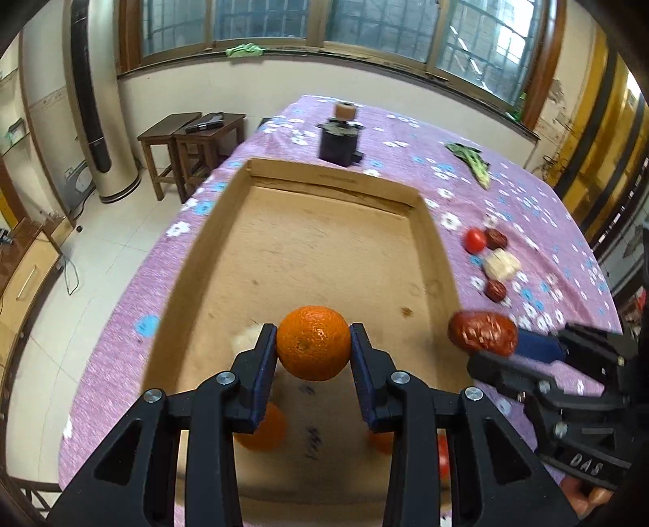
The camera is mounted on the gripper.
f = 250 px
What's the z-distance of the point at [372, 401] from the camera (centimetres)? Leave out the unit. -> 7.2
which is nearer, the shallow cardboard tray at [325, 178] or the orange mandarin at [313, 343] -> orange mandarin
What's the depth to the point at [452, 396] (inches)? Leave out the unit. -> 2.7
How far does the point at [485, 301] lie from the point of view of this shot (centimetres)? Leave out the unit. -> 22.3
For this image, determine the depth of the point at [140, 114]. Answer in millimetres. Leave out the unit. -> 1216
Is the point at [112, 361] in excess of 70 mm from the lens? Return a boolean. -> True
